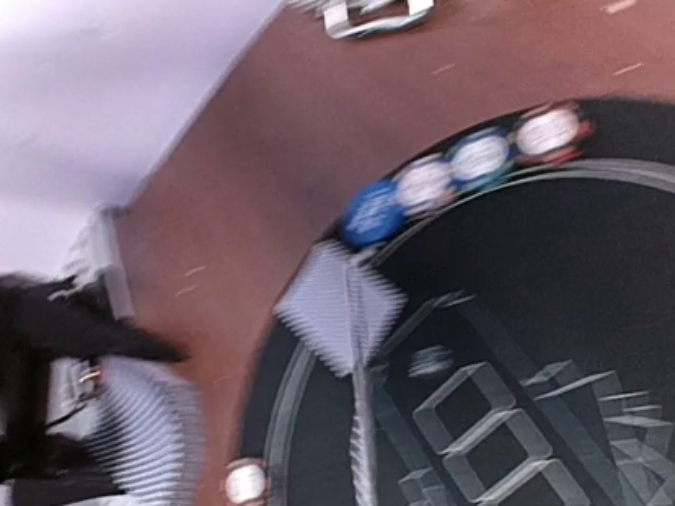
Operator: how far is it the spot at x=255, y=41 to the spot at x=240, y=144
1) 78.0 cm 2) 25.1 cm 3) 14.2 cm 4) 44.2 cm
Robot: 3
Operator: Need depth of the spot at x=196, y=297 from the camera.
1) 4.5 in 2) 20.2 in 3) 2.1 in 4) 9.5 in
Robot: 2
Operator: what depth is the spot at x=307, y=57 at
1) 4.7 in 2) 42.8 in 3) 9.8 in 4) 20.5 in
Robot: 4
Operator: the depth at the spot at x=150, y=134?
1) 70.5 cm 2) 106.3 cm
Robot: 1
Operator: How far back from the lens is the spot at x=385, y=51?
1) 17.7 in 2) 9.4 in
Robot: 1
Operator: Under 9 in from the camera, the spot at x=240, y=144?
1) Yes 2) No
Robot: 2
